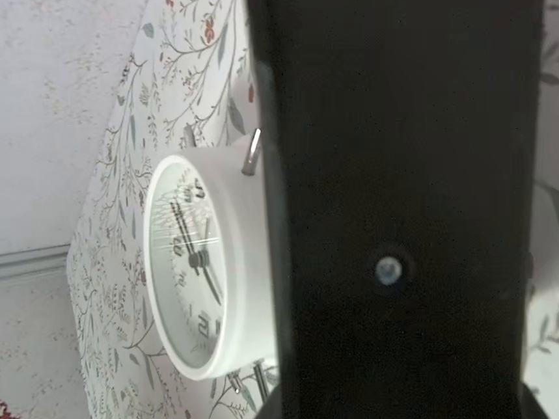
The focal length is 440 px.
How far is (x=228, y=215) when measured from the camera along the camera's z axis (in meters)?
0.196

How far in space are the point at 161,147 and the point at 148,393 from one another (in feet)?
0.810

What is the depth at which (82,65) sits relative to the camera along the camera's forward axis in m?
0.529

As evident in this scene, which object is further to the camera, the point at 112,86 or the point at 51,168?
the point at 51,168

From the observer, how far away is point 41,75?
20.89 inches

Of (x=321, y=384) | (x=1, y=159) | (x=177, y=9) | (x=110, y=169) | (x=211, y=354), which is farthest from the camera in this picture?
(x=1, y=159)

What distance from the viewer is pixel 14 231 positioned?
813 millimetres

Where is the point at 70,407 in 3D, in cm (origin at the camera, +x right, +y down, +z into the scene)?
(-30.7, 28.5, 84.3)

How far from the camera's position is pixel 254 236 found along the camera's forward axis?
0.197 metres

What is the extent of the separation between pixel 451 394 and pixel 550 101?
8.8cm

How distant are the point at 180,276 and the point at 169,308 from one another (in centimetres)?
2.1

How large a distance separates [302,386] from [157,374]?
43.2 cm

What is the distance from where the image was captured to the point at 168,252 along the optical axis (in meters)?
0.274

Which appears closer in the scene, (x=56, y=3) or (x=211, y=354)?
(x=211, y=354)

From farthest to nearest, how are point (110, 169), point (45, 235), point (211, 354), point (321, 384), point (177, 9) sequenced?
point (45, 235), point (110, 169), point (177, 9), point (211, 354), point (321, 384)

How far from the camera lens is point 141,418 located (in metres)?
0.543

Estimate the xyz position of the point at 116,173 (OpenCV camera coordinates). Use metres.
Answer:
(-0.166, -0.040, 0.541)

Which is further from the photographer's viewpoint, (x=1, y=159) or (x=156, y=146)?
(x=1, y=159)

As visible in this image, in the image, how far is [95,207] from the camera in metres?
0.636

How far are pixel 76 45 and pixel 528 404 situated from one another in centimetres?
52.7

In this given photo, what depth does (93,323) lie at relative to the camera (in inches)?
27.86

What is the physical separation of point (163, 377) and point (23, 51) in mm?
322

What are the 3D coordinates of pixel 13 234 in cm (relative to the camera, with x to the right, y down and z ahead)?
(-38.7, 2.8, 82.0)
